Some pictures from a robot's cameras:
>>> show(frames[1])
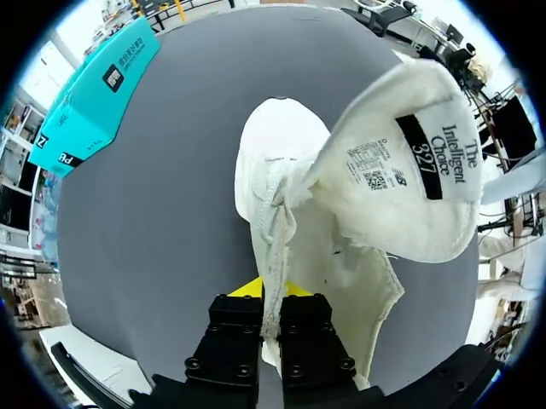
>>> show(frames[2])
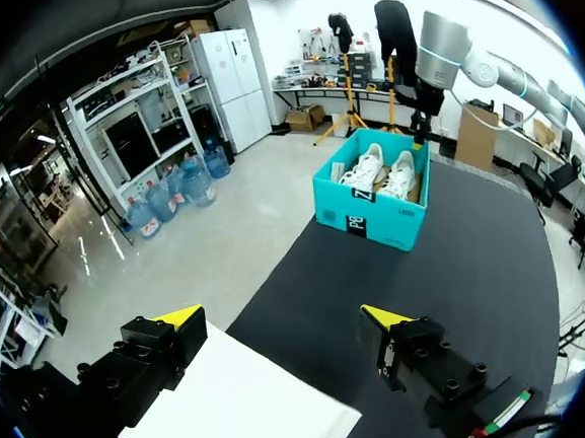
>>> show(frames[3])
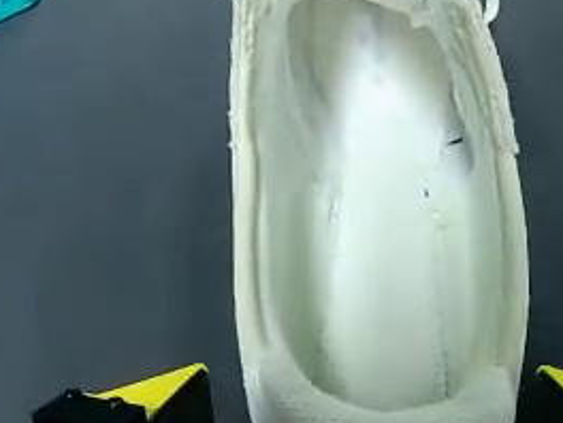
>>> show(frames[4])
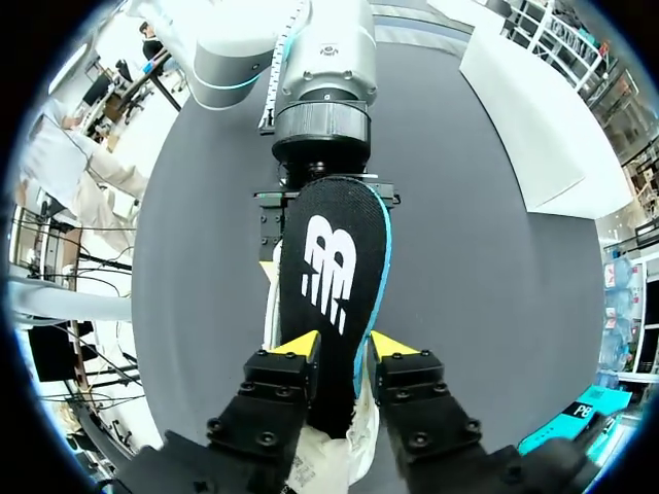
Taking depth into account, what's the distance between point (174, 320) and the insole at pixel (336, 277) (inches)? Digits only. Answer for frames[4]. 11.2
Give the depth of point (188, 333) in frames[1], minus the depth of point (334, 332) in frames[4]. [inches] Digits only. 2.2
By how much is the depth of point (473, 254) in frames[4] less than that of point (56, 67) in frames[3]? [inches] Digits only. 2.8
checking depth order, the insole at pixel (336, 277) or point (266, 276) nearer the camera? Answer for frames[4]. insole at pixel (336, 277)
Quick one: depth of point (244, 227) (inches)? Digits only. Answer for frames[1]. 7.5
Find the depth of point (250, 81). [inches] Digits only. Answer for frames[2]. 104.9
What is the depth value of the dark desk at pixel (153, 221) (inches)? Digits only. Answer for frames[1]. 7.7
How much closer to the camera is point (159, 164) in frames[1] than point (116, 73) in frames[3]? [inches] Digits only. 2.8
